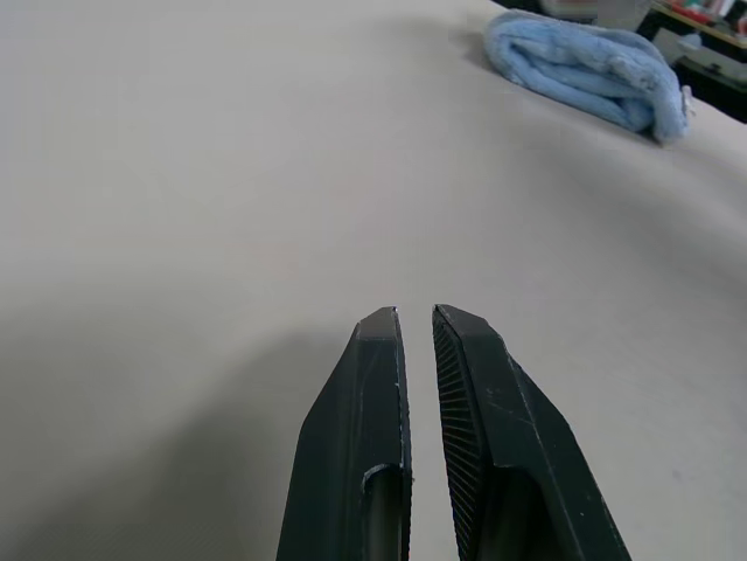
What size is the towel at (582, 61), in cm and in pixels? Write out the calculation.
Real size ≈ 15.1 cm
Endpoints: (490, 24), (685, 103)
Size in the image = √((685 − 490)² + (103 − 24)²) = 210 px
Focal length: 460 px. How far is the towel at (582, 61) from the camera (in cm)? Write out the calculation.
Distance from the camera = focal length × real size ÷ size in the image = 460 × 15.1 ÷ 210 = 33.1 cm
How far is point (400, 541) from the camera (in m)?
0.06
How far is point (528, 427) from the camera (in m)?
0.06
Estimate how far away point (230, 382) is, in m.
0.10
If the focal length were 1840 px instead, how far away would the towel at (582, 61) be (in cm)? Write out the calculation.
Distance from the camera = focal length × real size ÷ size in the image = 1840 × 15.1 ÷ 210 = 132.3 cm
